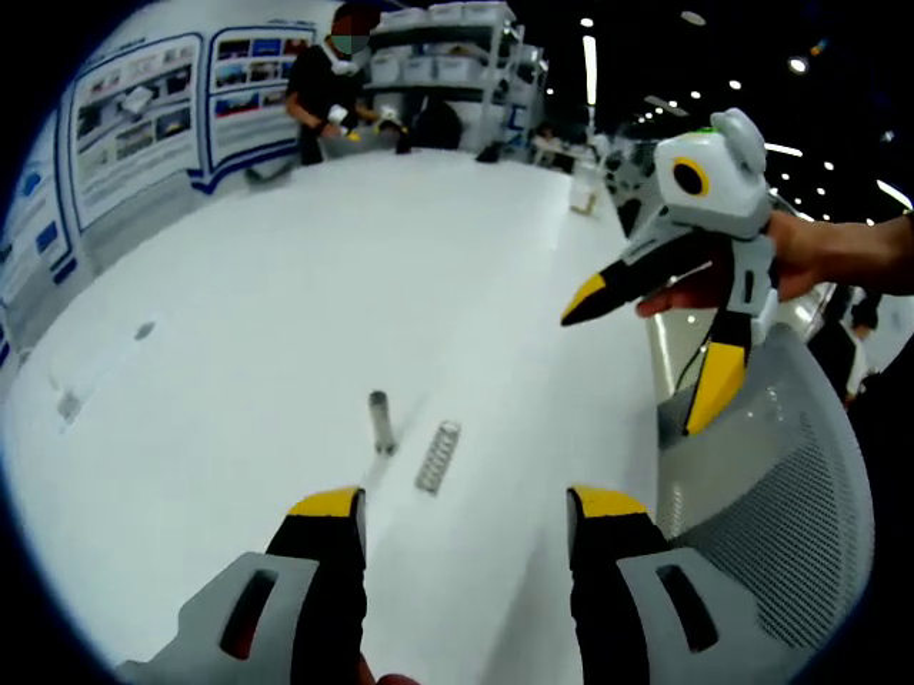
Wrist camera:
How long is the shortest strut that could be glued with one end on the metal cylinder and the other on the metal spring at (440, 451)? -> About 2.1 centimeters.
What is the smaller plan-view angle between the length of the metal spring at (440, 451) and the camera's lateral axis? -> About 69 deg.
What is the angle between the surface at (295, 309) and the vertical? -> About 90 deg.
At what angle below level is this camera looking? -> About 42 deg.
